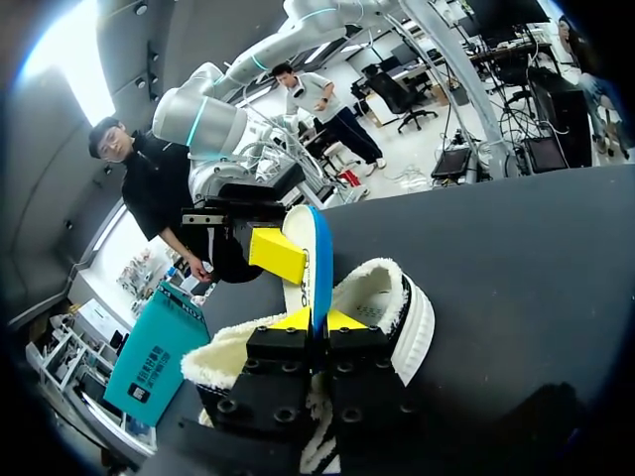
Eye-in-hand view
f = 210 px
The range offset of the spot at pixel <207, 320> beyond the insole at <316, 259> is 0.3 m.
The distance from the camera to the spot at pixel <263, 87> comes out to 4.1 m.
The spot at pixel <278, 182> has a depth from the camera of 1.3 m.
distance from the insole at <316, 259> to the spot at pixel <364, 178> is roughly 2.4 m
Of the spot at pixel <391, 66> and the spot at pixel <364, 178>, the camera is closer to the spot at pixel <364, 178>.
